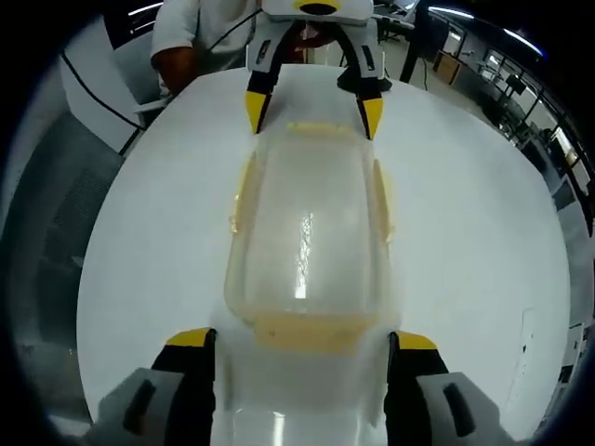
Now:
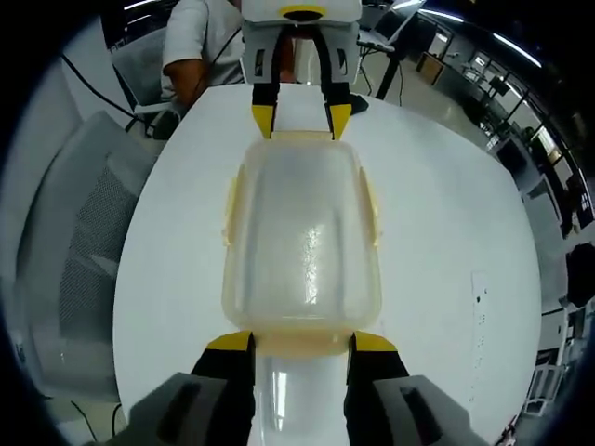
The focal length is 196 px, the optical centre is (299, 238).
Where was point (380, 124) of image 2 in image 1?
[410, 108]
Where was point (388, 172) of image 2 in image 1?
[428, 170]
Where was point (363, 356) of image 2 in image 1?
on the gripper
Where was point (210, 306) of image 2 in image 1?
hidden
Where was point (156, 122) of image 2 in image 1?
hidden
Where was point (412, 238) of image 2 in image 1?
[464, 276]
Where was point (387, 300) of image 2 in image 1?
hidden
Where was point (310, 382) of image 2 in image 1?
out of view
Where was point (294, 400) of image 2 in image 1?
out of view
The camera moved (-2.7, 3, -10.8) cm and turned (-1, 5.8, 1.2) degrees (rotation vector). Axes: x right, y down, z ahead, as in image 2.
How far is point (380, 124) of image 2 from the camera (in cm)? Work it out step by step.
Match in image 1: (410, 108)
Lens distortion: too large to triangulate
Depth ≈ 34.3 cm
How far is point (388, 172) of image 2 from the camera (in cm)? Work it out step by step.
Match in image 1: (428, 170)
Lens distortion: too large to triangulate
Depth ≈ 29.2 cm
